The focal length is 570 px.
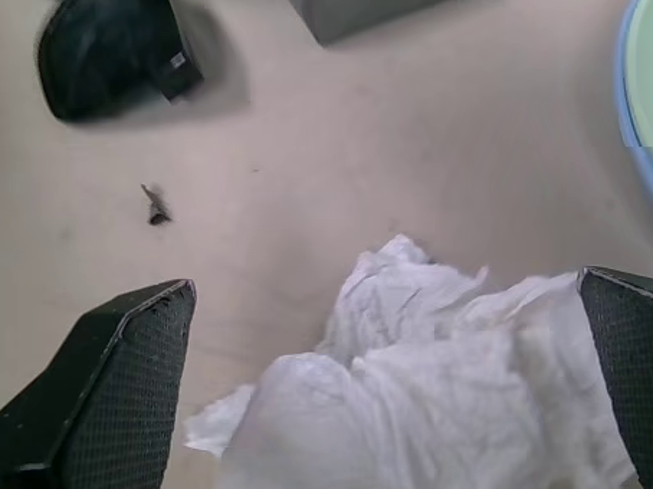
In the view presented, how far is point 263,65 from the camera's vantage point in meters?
0.194

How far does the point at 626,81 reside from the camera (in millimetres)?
144

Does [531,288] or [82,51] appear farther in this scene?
[82,51]

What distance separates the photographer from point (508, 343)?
0.337 ft

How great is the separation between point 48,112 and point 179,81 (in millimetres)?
48

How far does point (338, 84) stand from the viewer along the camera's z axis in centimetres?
18.6

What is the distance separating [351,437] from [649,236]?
3.86 inches

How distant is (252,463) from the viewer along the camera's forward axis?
104 mm

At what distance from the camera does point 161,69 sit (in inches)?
6.87

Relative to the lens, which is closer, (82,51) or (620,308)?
(620,308)

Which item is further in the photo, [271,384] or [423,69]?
[423,69]

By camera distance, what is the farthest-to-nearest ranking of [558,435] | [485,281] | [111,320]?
[485,281] → [558,435] → [111,320]

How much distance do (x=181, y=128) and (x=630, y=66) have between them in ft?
0.420

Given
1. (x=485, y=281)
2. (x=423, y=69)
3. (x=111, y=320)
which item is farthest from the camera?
(x=423, y=69)

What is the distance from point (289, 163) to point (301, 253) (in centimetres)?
3.2

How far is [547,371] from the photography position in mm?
102

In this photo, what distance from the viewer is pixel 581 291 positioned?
0.321 ft

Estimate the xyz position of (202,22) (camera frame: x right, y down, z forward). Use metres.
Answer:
(-0.045, -0.080, 0.208)

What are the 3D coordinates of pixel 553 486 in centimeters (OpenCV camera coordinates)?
(4.0, 4.3, 9.9)

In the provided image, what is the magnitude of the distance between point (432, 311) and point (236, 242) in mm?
59

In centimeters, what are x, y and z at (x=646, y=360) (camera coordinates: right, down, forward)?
(4.5, 1.6, 8.0)

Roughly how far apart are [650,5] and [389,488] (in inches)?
5.67

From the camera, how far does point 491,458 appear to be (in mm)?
98
